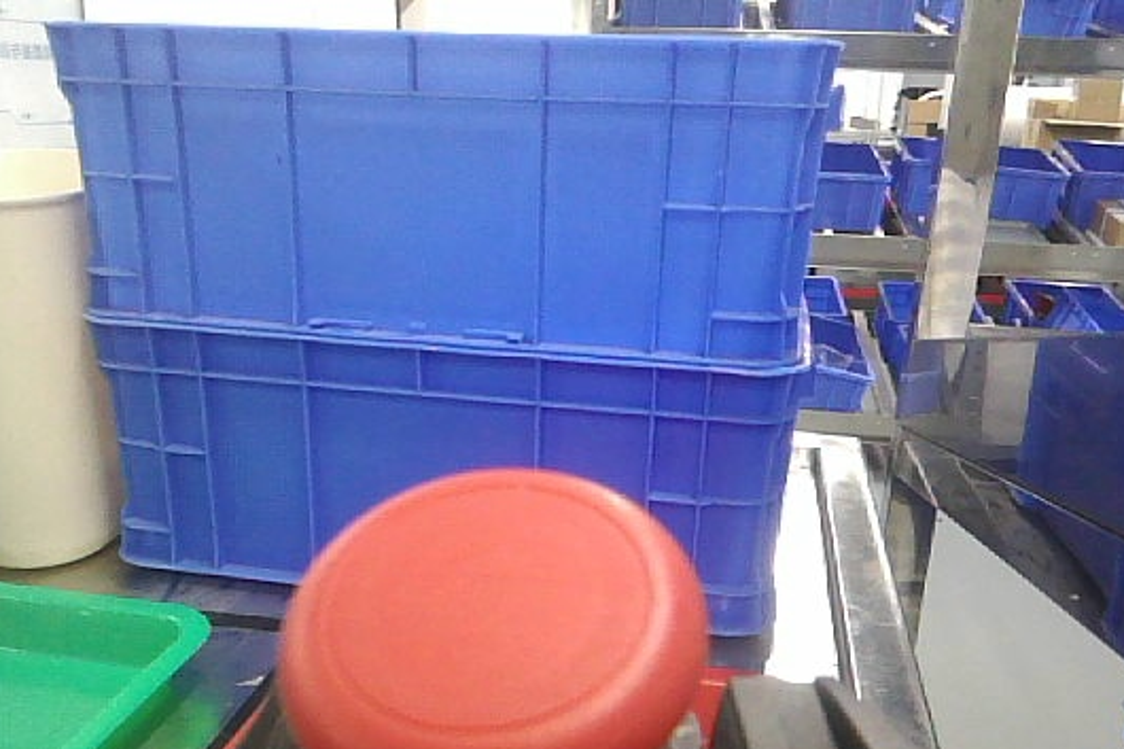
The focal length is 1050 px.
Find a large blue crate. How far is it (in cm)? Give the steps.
Location: (569, 192)
Endpoints: (85, 180), (812, 202)
Size in the image = √((812 - 85)² + (202 - 180)²) = 727 px
Real size ≈ 39.5 cm
Distance = focal length × real size / size in the image = 1050 × 39.5 / 727 = 57.0 cm
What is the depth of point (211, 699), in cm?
54.0
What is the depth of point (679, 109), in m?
0.518
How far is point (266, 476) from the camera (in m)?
0.632
